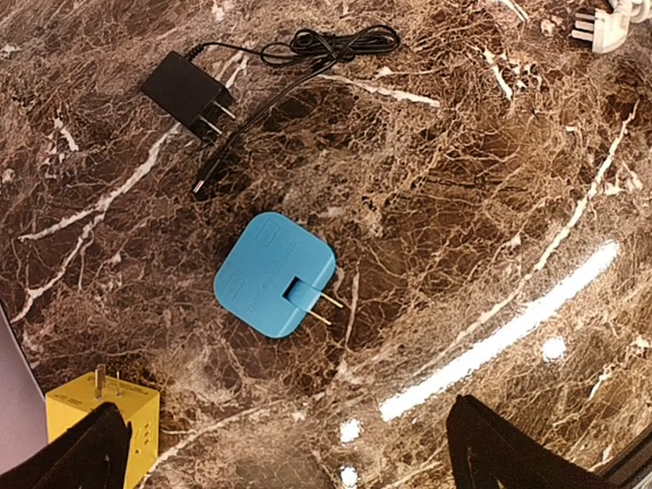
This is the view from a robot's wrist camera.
- Measuring how far the black adapter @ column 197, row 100 is from the yellow plug, with the tape's end hooked on the yellow plug, which way does the tape run across the photo: right or left?
a: right b: left
- a
- Moving the center of a region of interest from the black adapter over to the yellow plug, is the horizontal move to the left or right?
a: left b: right
- a
- If you pan a magnifier downward starting at the photo's top edge, which of the black adapter or the yellow plug does it pass over first?
a: the black adapter b: the yellow plug
- a
